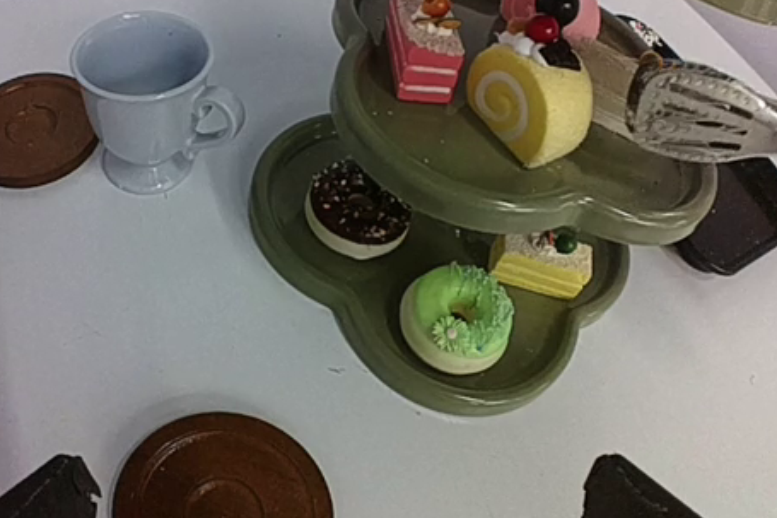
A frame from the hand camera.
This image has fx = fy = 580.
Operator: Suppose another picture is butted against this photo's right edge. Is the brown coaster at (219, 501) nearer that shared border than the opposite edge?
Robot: no
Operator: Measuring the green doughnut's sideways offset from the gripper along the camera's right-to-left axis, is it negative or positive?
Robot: negative
